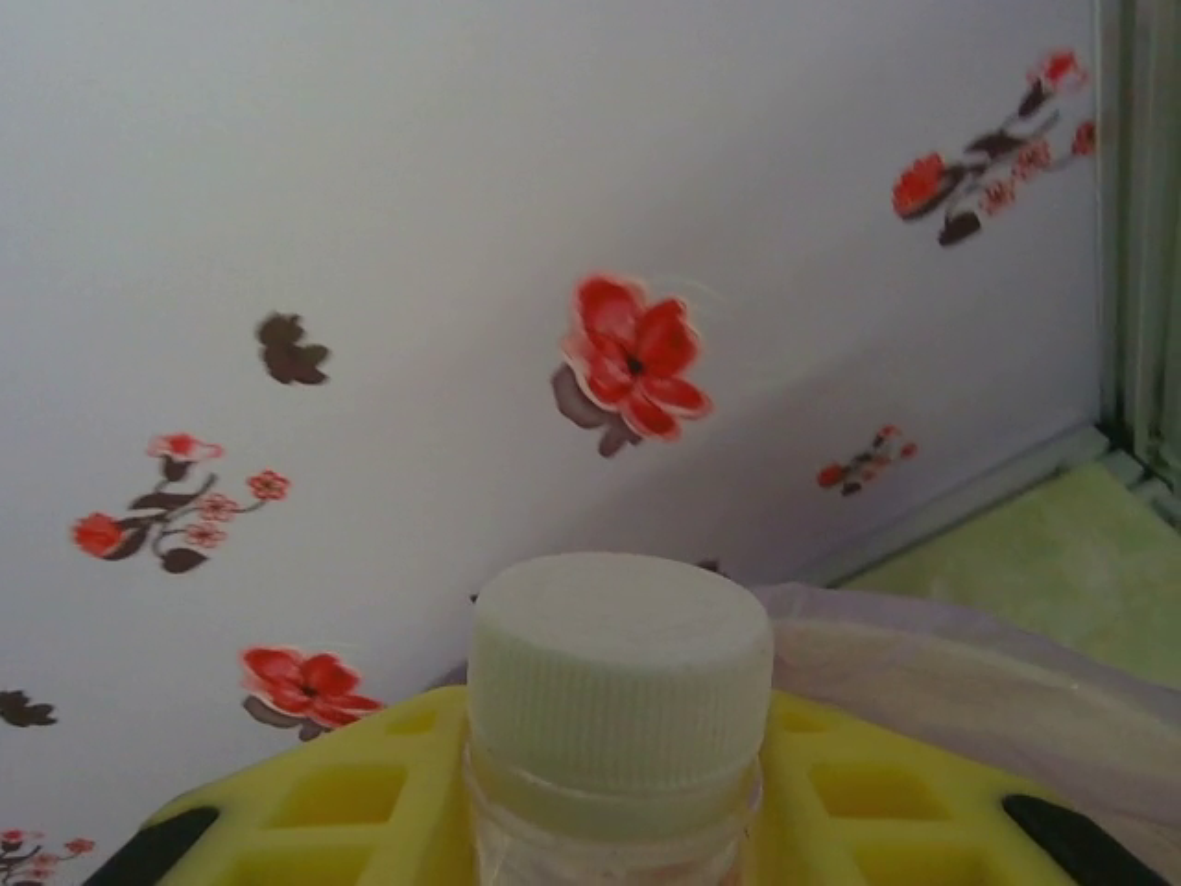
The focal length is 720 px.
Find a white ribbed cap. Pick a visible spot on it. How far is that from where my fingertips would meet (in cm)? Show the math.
Where the fingertips would meet: at (609, 725), depth ~ 9.3 cm
White ribbed cap: at (620, 665), depth ~ 6.3 cm
Ahead = object depth - fingertip depth = 6.3 - 9.3 = -3.0 cm
Right of the fingertips ~ 0.0 cm
Down from the fingertips ~ -1.7 cm
Distance = sqrt(ahead**2 + right**2 + down**2) = sqrt((-3.0)**2 + 0.0**2 + (-1.7)**2) = 3.4 cm
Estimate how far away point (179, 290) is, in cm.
32.4
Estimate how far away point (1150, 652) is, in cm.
38.8
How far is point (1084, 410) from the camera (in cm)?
49.5
